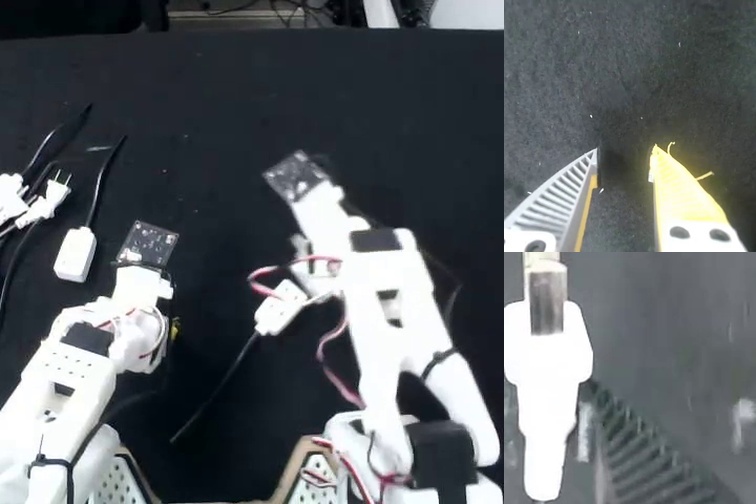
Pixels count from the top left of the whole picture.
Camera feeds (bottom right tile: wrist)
[request] How far away does the white two-prong plug at (x=546, y=356) sit from the point where this was shot? Answer in centimetres.
[reply] 11.4
[request] Not the pixel distance, the real one: how far is the point at (x=722, y=377) from the white two-prong plug at (x=546, y=356)? Answer in centimetres.
[reply] 6.9
[request] I'd like the distance from the camera to the point at (x=746, y=278). Answer in centimetres.
[reply] 15.9
[request] If I'm looking through this camera, how far away is the point at (x=668, y=486)? Answer in centimetres.
[reply] 9.7
[request] Tell me which of the point at (x=722, y=377) and the point at (x=528, y=382) is more distant from the lens.
[reply] point at (x=722, y=377)
[request] Tell me the distance from the viewpoint to the point at (x=652, y=456). Answer in centimetres.
[reply] 10.4
[request] What distance is there between the point at (x=525, y=343) and the point at (x=746, y=278)? Answer in centimetres.
[reply] 7.3
